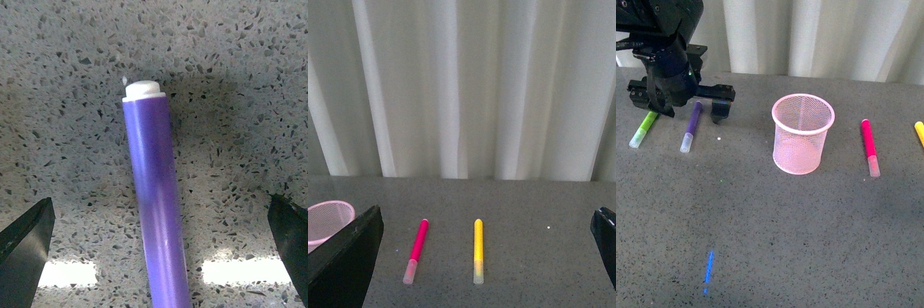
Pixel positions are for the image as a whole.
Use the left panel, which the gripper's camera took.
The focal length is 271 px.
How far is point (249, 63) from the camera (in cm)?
10.0
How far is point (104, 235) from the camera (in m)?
0.114
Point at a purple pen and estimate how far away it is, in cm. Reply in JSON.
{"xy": [156, 200], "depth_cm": 9.6}
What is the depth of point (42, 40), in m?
0.102
